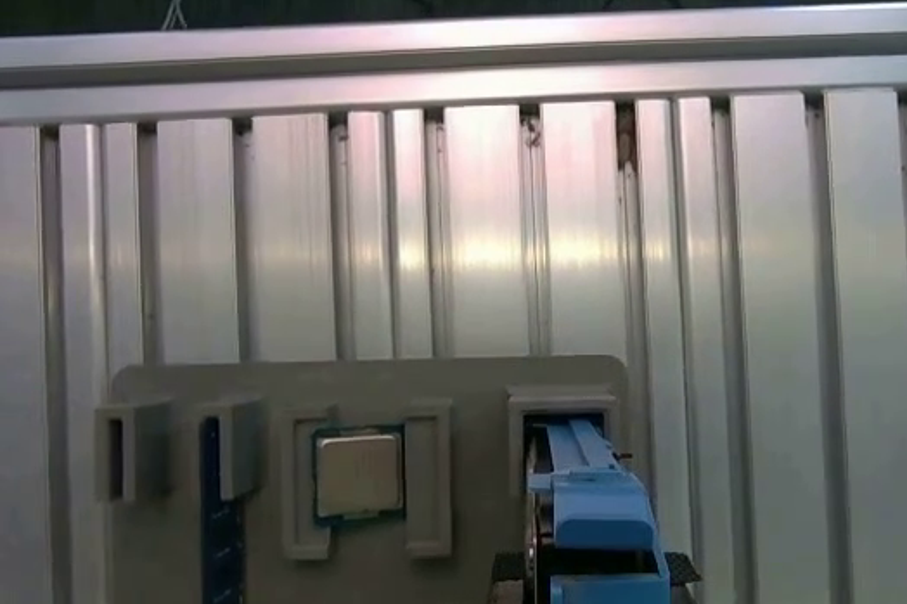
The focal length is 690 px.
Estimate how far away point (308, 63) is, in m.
0.289
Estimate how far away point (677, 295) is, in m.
0.287
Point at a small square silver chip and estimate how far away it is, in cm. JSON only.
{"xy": [360, 475], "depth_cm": 26.3}
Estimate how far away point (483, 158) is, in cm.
28.7
